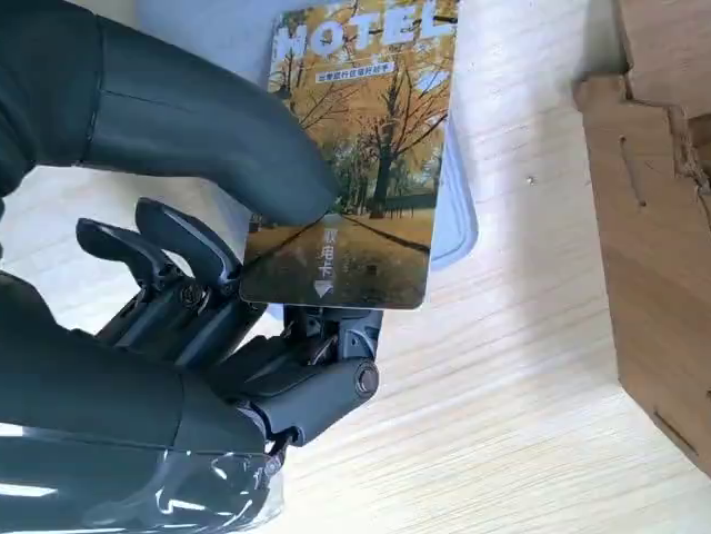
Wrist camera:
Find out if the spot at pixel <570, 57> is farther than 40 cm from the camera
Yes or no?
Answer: No.
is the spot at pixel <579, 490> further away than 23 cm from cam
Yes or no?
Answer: Yes.
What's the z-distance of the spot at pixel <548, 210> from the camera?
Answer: Approx. 21 cm.
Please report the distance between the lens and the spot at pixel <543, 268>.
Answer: Approx. 23 cm.
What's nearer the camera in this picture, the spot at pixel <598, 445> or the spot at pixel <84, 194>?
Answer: The spot at pixel <84, 194>.
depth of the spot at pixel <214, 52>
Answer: Approx. 16 cm.
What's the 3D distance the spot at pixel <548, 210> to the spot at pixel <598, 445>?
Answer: Approx. 16 cm.
